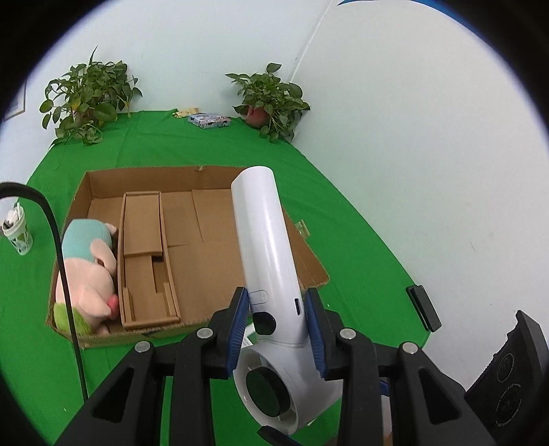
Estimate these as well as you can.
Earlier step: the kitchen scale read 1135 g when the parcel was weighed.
What depth does the camera see the matt brown cardboard box located at (x=206, y=237) at in cm? Digits only.
41.4

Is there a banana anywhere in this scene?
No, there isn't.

does the camera sit more than 200 cm from the point located at (x=342, y=220)
No

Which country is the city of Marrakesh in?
Marrakesh is in Morocco.

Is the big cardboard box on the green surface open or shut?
It's open.

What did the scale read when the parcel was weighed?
1135 g.

How far into the scene is point (x=219, y=214), counting from the camera in cm? Digits only.
47.1

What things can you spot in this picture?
I can see a white bottle between dark gripper fingers, a cardboard box with a plush toy in it, leafy potted plants and a green surface.

